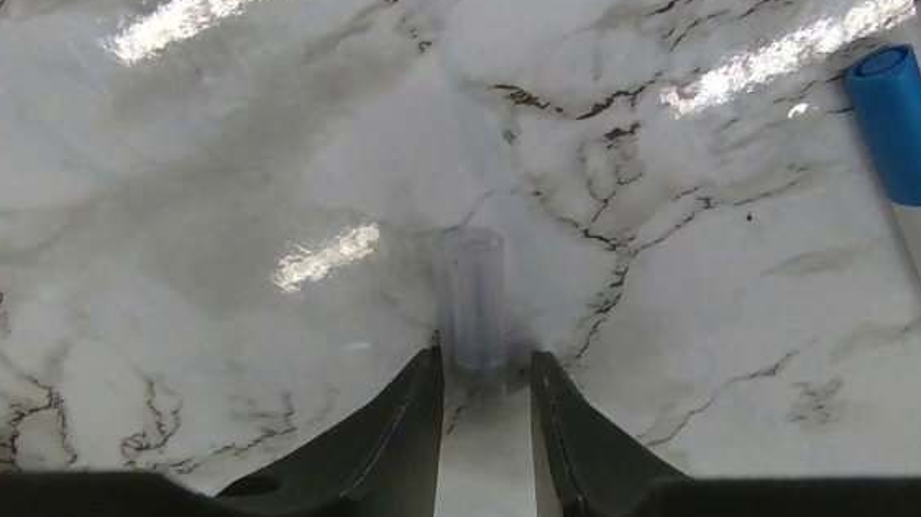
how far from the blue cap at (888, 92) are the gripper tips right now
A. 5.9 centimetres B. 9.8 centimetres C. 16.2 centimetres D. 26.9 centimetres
B

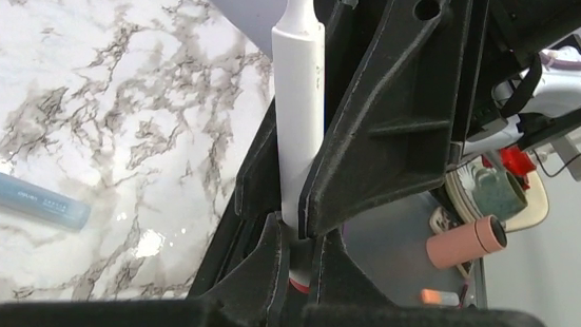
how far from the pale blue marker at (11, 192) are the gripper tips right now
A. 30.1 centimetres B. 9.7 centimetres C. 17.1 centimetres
A

